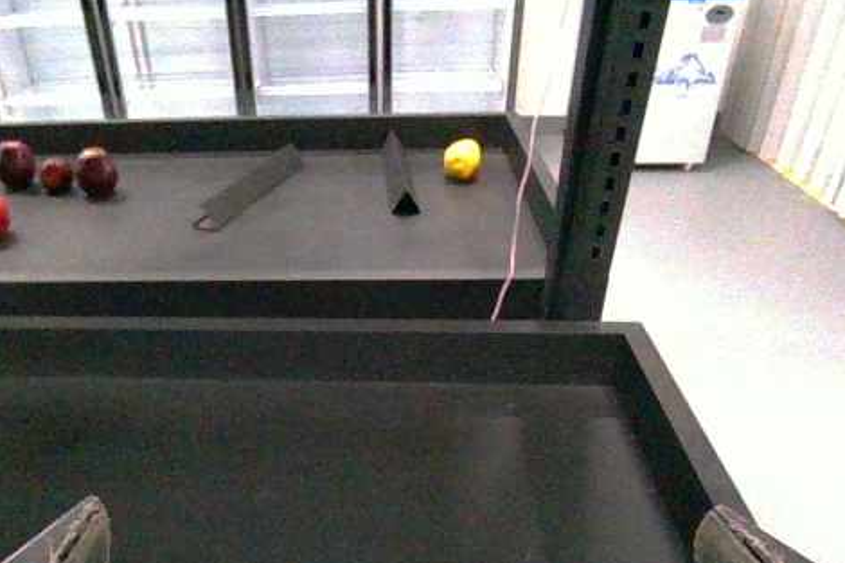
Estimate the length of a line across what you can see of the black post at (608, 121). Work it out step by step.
Real size ≈ 6.8 cm
Edge pixels: (570, 113), (641, 129)
Apparent size = √((641 − 570)² + (129 − 113)²) = 73 px
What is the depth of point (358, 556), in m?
0.611
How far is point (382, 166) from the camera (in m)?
1.433
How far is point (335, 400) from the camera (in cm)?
80.0
